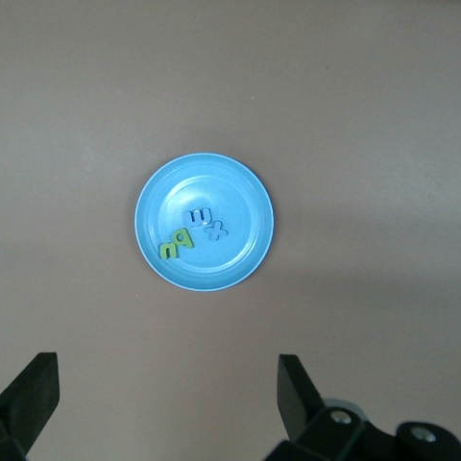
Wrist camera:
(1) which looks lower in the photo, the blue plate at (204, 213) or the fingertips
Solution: the fingertips
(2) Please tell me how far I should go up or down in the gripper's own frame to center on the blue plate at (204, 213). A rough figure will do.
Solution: up 0.06 m
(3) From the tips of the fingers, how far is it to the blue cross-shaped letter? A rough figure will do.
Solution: 0.40 m
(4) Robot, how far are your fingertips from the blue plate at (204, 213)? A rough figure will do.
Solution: 0.40 m
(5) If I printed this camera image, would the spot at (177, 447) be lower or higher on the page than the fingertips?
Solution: lower
